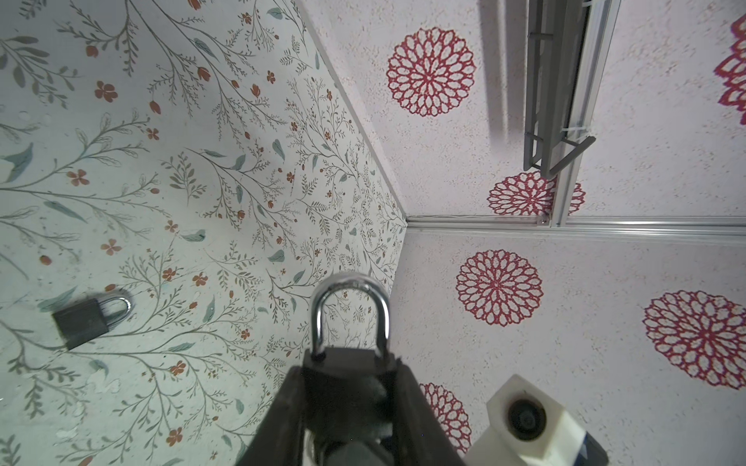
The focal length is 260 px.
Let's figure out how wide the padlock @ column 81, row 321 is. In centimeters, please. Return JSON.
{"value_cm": 3.2}
